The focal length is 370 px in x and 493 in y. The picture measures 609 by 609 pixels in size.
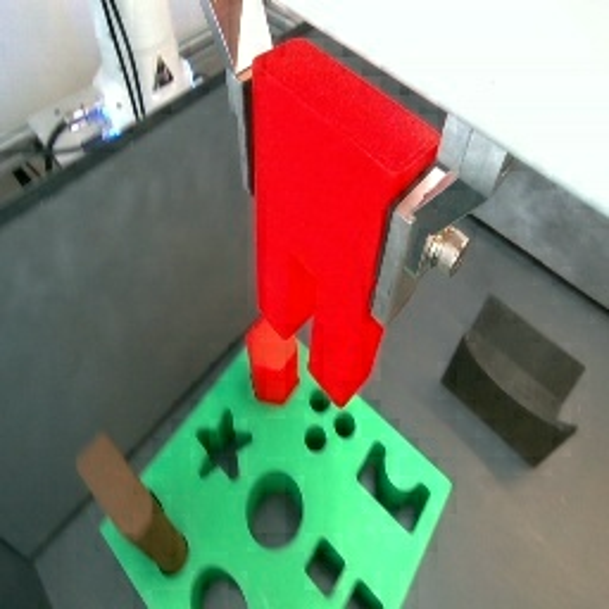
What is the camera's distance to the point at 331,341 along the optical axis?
0.159 metres

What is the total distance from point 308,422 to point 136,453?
0.194m

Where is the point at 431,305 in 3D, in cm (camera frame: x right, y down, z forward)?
(18.5, -0.2, 51.1)

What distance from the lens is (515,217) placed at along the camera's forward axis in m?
0.551

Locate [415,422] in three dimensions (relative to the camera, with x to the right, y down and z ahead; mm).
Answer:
(137, 100, 432)

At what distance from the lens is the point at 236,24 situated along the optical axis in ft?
0.422

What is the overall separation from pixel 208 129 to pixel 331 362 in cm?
35.2

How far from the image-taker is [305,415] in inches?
14.98

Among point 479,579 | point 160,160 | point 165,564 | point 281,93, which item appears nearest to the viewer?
point 281,93

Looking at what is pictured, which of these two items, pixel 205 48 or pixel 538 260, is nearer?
pixel 538 260

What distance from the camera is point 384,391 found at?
1.476 ft

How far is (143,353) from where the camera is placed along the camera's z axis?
41.1cm

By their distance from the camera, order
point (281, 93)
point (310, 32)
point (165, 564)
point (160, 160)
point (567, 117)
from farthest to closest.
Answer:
point (310, 32) > point (160, 160) > point (165, 564) > point (281, 93) > point (567, 117)

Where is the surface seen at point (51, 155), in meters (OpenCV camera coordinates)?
(-0.412, -0.190, 0.617)

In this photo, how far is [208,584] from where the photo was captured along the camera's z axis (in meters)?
0.347

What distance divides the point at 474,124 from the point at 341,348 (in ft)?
0.302

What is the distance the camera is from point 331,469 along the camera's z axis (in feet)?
1.165

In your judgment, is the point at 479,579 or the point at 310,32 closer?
the point at 479,579

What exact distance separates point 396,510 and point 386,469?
0.164 ft

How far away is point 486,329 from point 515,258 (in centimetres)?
13.5

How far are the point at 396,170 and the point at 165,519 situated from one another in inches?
9.94

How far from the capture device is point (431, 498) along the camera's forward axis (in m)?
0.344

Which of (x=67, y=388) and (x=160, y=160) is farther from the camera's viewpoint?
(x=160, y=160)
